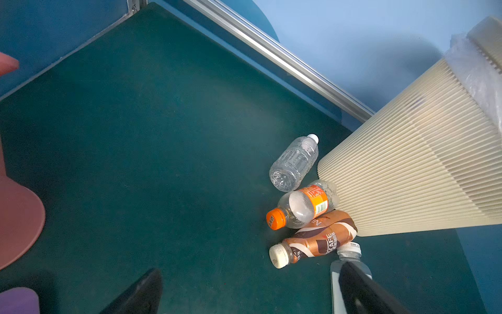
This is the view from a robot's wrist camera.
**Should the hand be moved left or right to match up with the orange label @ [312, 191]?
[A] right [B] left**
[A]

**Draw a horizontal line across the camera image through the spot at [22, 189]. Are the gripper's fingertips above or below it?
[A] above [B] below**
[B]

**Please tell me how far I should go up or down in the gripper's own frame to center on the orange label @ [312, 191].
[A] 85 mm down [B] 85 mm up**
[A]

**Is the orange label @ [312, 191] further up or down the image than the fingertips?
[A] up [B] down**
[A]

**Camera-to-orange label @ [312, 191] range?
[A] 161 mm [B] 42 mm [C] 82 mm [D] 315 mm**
[D]

